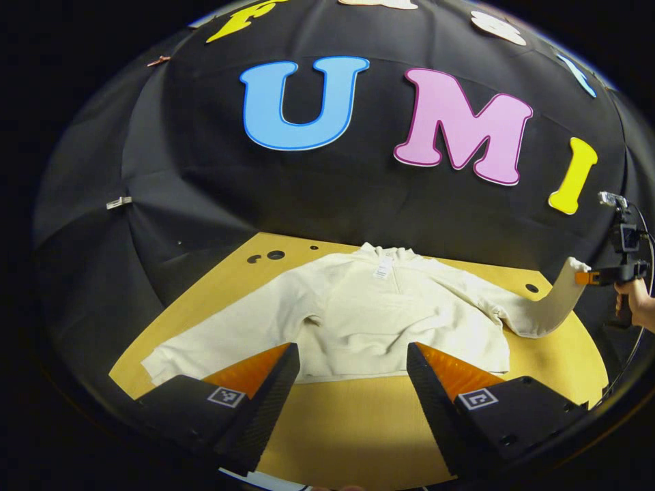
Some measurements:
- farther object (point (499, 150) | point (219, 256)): Point (219, 256).
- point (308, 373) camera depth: 29.1 centimeters.
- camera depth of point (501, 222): 49.2 centimeters.
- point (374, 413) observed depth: 22.0 centimeters.
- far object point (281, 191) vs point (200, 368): Point (281, 191).
